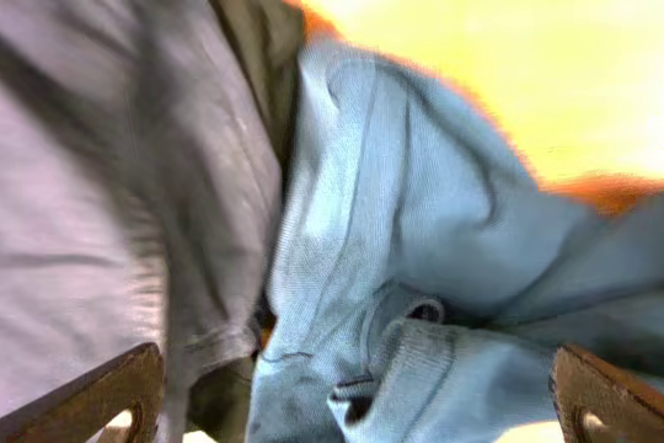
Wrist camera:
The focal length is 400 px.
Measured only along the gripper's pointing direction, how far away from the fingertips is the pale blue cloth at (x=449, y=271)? approx. 10.9 cm
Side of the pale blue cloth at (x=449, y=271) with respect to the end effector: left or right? right
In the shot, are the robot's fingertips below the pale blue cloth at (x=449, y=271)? yes
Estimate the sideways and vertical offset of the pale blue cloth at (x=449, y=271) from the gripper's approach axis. right: 4.8 cm, down: 4.5 cm
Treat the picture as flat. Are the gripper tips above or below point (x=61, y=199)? below
